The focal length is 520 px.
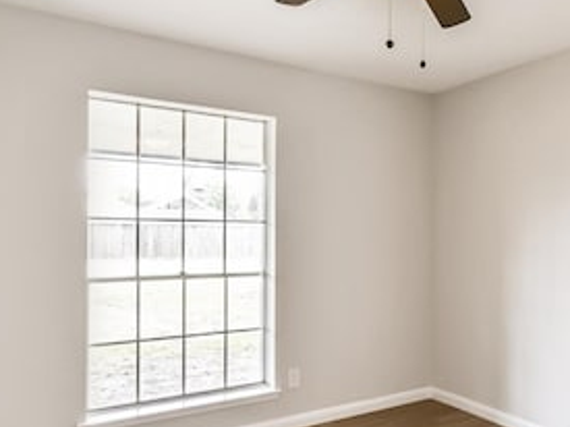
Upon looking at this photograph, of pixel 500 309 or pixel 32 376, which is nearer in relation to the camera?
pixel 32 376

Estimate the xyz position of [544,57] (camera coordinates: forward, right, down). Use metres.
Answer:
(3.25, 1.73, -1.04)

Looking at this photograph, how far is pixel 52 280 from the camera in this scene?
306 cm

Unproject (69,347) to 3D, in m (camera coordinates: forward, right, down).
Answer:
(3.08, -1.13, 0.73)

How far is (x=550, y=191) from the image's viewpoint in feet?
10.5

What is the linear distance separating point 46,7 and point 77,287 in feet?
4.89

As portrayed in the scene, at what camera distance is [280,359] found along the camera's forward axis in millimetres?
3609

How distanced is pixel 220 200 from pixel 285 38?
3.67ft

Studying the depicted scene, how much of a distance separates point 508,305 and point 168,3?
2.84m

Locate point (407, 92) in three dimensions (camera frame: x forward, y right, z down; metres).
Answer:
(4.14, 1.01, -0.98)

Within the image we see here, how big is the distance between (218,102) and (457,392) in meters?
2.78

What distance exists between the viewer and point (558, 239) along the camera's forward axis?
313cm

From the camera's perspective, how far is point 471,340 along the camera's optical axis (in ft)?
12.5

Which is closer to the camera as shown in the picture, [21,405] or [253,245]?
[21,405]

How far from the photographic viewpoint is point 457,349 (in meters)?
3.93

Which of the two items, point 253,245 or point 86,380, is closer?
point 86,380

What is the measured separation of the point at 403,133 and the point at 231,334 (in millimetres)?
2015

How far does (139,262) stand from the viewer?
334 cm

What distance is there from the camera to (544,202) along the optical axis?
3235 mm

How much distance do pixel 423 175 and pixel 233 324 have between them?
1.91 metres

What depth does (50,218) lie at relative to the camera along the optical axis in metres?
3.06
